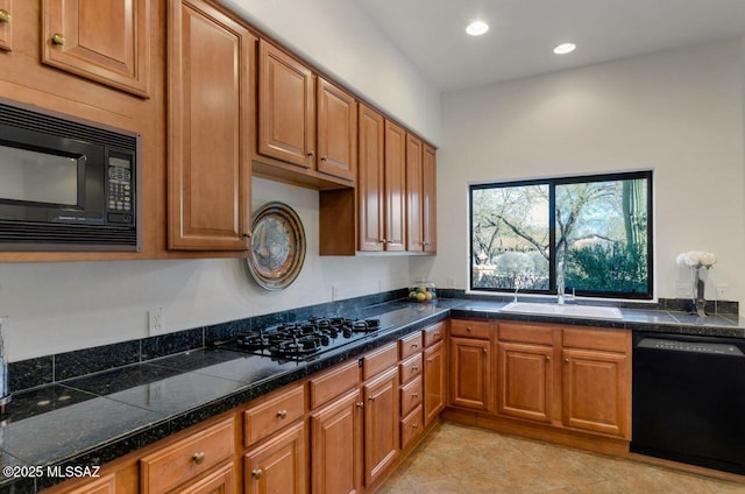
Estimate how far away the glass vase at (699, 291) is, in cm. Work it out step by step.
Edges: (700, 265), (700, 316)
True size ~ 38.9 cm
Size in pixels = 316 - 265 = 51 px
Focal length ~ 400 px
Depth = focal length * true size / size in pixels = 400 * 38.9 / 51 = 305.1 cm
